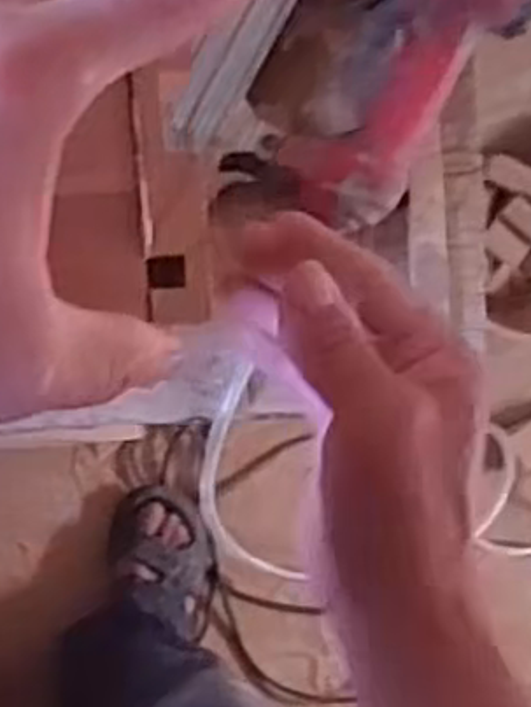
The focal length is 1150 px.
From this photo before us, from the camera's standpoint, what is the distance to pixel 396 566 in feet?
1.246

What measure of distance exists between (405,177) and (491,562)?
2.930ft

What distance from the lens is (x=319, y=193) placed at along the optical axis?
652 mm

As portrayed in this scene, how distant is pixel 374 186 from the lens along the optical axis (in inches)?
26.13

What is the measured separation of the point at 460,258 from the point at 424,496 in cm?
36.7

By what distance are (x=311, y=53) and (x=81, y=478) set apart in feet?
2.547

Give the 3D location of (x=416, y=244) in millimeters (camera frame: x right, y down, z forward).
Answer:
(90, -65, 713)

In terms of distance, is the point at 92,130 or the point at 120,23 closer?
the point at 120,23

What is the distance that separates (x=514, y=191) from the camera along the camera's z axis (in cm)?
149.4

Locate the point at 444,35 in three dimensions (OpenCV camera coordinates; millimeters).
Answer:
(99, -178, 679)

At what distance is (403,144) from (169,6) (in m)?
0.436

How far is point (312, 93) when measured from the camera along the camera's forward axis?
713 mm

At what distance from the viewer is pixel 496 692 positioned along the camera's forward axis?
1.229 feet

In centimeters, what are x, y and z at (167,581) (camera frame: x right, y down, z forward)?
(-11.6, 27.1, 134.4)

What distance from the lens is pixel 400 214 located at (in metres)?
0.713

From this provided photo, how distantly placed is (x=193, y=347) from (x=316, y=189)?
0.373ft

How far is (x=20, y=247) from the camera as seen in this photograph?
0.249 meters

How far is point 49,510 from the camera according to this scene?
1.357 meters

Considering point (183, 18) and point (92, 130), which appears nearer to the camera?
point (183, 18)

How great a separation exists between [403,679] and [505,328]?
1204 millimetres
